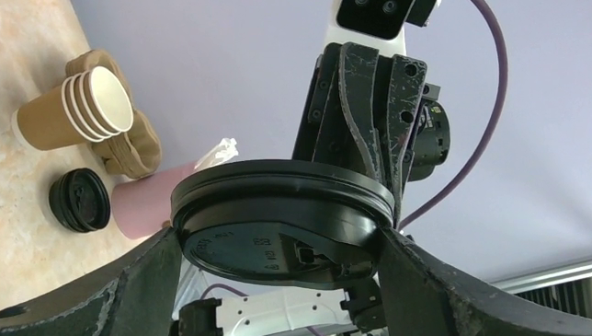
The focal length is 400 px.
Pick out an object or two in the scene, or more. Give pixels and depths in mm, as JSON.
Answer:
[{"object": "black lid", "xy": [277, 228], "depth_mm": 123}]

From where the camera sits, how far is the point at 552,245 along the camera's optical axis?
2.869ft

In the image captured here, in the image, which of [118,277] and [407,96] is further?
[407,96]

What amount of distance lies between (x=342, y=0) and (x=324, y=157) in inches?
3.99

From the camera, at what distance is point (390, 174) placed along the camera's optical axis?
190 millimetres

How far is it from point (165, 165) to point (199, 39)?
11.13 inches

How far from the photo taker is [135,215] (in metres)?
0.664

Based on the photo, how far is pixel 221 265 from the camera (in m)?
0.148

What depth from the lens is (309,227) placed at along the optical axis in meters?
0.122

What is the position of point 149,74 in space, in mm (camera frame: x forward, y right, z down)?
(831, -310, -198)

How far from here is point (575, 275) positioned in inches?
34.15

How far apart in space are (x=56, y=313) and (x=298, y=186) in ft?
0.242

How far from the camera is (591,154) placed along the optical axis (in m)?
0.821

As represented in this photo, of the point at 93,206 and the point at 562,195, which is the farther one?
the point at 562,195

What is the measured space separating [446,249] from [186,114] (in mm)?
642

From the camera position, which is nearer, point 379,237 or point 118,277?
point 118,277

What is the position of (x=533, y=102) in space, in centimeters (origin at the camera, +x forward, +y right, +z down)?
(79.8, 46.4, -12.7)

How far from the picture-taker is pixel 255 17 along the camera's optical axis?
2.606ft
